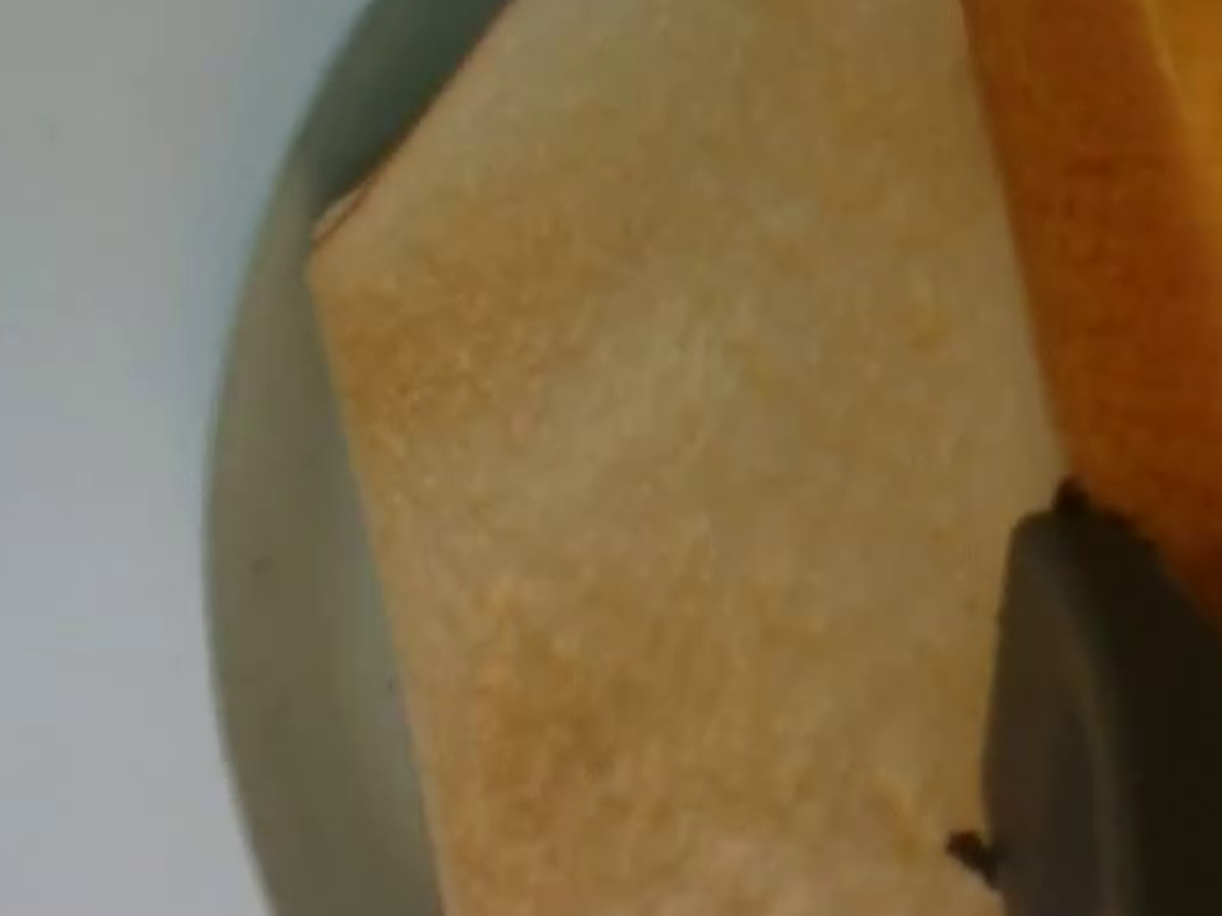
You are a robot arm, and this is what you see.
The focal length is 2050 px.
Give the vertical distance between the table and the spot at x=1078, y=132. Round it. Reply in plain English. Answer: It's 11 cm up.
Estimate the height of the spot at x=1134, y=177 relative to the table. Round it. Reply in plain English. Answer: Its height is 11 cm.
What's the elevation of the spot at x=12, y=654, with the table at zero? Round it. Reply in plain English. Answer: Its height is 0 cm.
